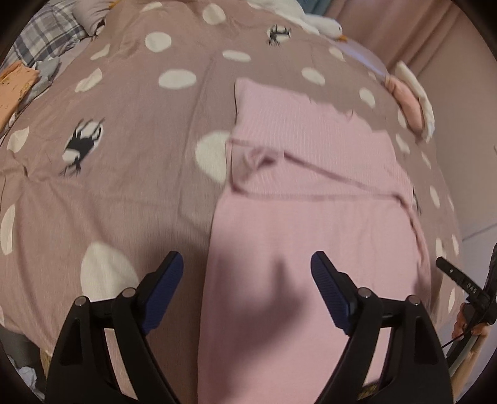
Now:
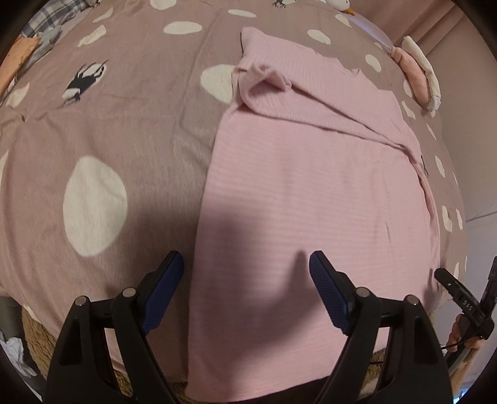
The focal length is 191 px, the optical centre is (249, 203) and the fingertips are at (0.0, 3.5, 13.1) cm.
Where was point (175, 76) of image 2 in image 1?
[171, 150]
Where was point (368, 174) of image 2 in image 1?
[355, 237]
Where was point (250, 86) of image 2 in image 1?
[242, 175]
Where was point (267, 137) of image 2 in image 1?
[259, 220]
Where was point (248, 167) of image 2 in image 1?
[242, 254]
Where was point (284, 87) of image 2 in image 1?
[276, 160]
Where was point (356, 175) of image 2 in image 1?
[343, 241]
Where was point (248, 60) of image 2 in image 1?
[241, 131]
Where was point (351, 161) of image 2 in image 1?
[339, 228]
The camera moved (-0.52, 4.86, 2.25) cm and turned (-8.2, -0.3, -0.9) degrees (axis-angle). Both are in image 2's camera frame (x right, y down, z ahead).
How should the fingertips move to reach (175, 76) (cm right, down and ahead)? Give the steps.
In image 1: (171, 150)
Lens distortion: too large to triangulate
Depth by eye ≈ 16.1 cm
Right of the camera ≈ -7.9 cm
Down from the camera ≈ -13.6 cm
From the fingertips = (right, down, depth) - fingertips = (-7.9, -13.6, 16.1) - (0.0, 3.5, 13.1) = (-7.9, -17.1, 3.0) cm
Is that point where the fingertips would close? no
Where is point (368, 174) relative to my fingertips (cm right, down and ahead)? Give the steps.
In image 1: (355, 237)
Lens distortion: too large to triangulate
Depth by eye ≈ 18.9 cm
Right of the camera ≈ 13.8 cm
Down from the camera ≈ -3.4 cm
From the fingertips = (right, down, depth) - fingertips = (13.8, -3.4, 18.9) - (0.0, 3.5, 13.1) = (13.8, -6.9, 5.8) cm
Is that point where the fingertips would close? no
